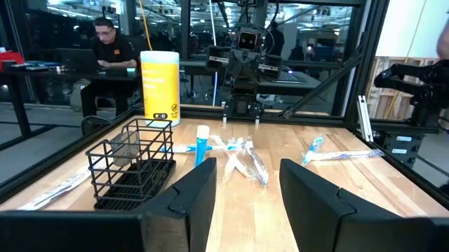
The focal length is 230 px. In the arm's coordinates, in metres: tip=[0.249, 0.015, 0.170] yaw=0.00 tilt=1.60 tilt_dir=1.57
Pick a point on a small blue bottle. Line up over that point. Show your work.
Small blue bottle: pixel (202, 145)
Spot straight below the gripper: below the picture
Offset right in the picture ≈ -0.050 m
Offset up in the picture ≈ 0.309 m
Picture right, in the arm's axes = (cos(yaw), sin(yaw)) = (cos(0.00), sin(0.00)) = (1.000, 0.000)
Picture up, in the arm's axes = (-sin(yaw), cos(yaw)) = (0.000, 1.000)
Move = offset right * picture right + offset up * picture up = -0.050 * (1.000, 0.000) + 0.309 * (0.000, 1.000) = (-0.050, 0.309) m
Goal = tip + move = (0.249, 0.015) + (-0.050, 0.309) = (0.199, 0.324) m
Length of the move = sqrt((-0.050)^2 + 0.309^2) = 0.313 m
Lined up to begin with (within 0.02 m)? 0.313 >= 0.02, so no
